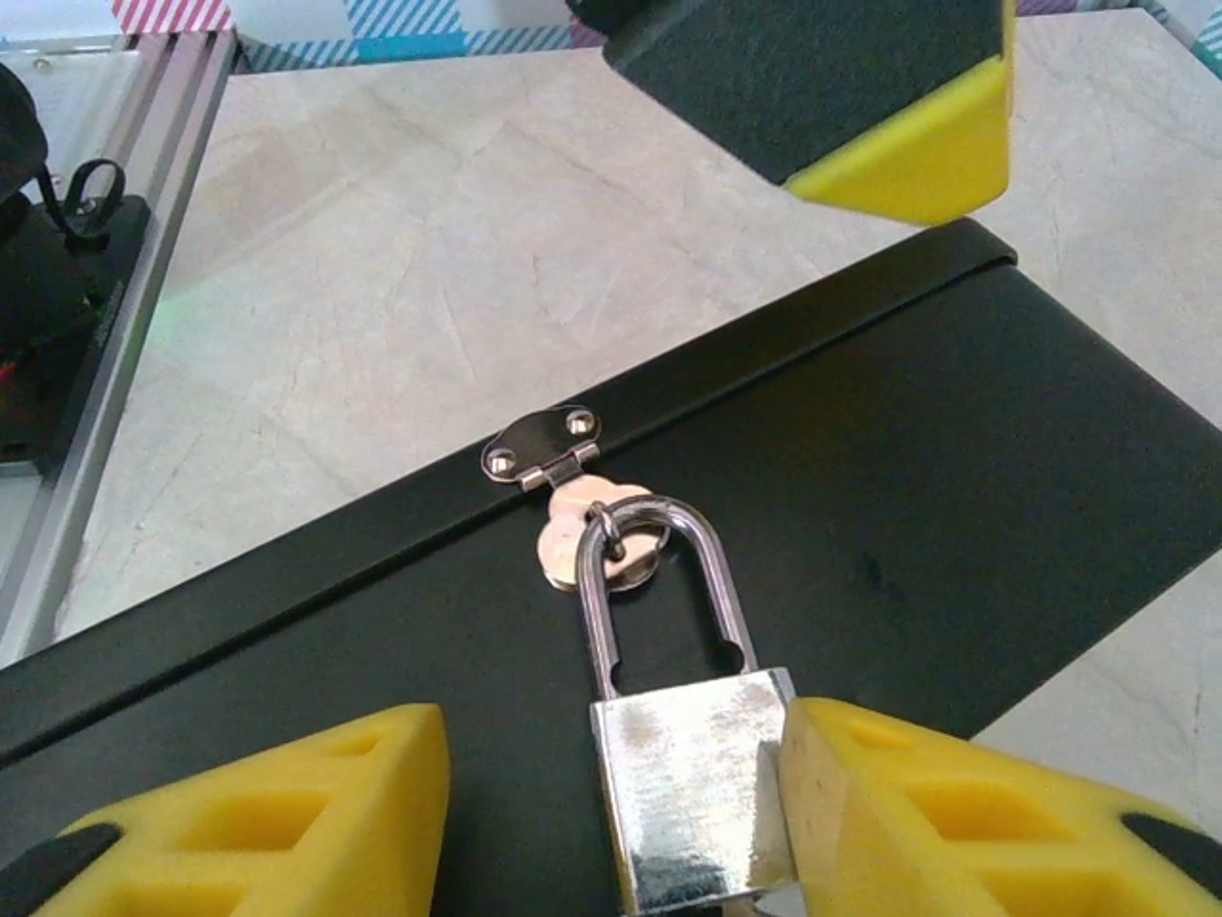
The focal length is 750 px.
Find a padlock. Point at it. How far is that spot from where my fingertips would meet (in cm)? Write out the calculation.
Where the fingertips would meet: at (614, 744), depth ≈ 9.3 cm
Padlock: at (690, 749), depth ≈ 9.3 cm
Ahead = object depth - fingertip depth = 9.3 - 9.3 = 0.0 cm
Right of the fingertips ≈ 0.9 cm
Down from the fingertips ≈ 0.1 cm
Distance = √(ahead² + right² + down²) = √(0.0² + 0.9² + 0.1²) = 0.9 cm
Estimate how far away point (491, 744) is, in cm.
10.9
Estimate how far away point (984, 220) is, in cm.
44.3
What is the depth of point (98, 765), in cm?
10.7
